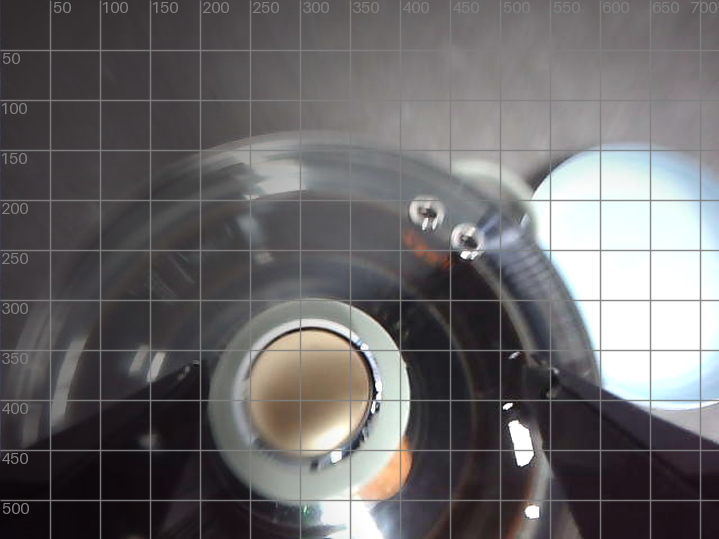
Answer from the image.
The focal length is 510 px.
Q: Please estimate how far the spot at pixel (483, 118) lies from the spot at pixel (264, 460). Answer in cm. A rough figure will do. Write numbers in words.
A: Thirty-five centimetres
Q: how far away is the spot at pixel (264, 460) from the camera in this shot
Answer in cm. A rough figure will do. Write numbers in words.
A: Sixteen centimetres
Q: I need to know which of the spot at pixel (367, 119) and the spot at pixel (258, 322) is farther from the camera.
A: The spot at pixel (367, 119)
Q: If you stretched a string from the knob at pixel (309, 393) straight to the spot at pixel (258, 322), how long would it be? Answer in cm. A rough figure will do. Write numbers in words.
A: Three centimetres
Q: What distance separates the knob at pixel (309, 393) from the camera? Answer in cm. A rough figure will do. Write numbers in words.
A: Sixteen centimetres
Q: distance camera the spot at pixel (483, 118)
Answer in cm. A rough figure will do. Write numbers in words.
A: Forty-three centimetres
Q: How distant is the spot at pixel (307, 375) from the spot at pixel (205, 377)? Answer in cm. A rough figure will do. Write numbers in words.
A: Four centimetres
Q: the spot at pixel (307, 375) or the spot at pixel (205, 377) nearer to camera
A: The spot at pixel (205, 377)
